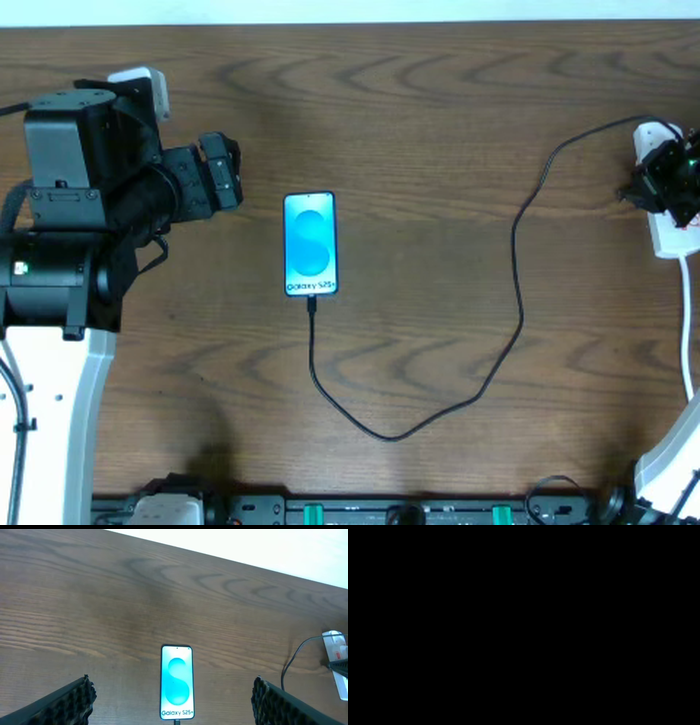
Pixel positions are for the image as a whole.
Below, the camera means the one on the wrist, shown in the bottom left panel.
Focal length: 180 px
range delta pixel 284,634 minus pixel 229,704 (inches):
4.6
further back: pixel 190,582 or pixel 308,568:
pixel 308,568
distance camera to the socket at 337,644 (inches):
21.1
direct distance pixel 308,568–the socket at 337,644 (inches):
10.6
